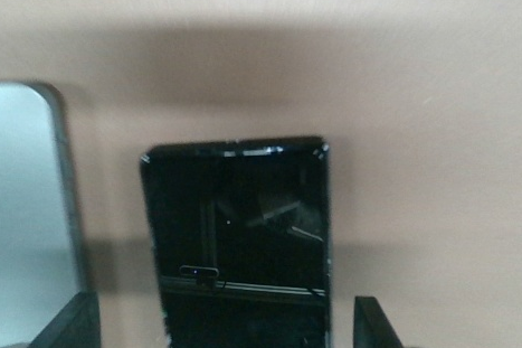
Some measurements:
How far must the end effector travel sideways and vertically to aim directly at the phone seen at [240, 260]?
0.1 inches right, 0.7 inches up
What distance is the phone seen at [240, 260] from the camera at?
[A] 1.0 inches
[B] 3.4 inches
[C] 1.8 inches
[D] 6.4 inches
[D]
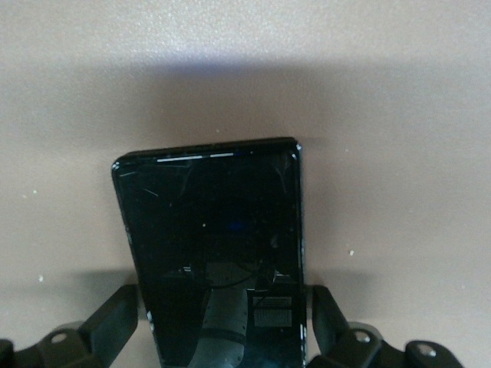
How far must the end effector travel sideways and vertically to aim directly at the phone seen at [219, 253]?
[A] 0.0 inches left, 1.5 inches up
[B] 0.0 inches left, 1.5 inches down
[A]
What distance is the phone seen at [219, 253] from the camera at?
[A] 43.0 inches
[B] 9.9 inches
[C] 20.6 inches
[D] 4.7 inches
[D]
